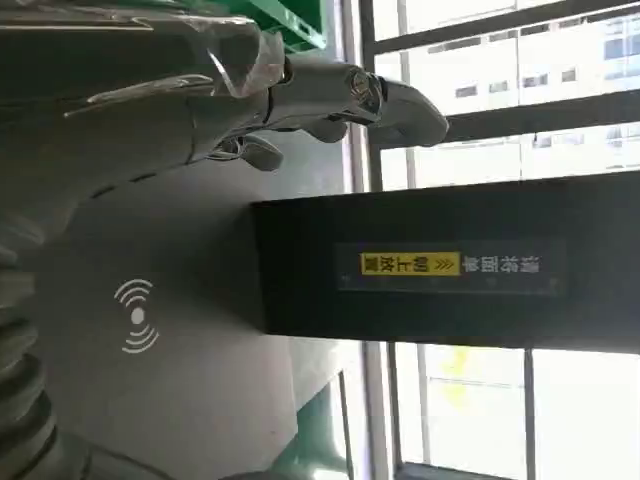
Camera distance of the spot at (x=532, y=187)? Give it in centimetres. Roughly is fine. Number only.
33
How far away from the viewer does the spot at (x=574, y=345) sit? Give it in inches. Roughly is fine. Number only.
13
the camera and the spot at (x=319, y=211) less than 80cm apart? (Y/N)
Y
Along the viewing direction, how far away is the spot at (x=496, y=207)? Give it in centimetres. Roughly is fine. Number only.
35
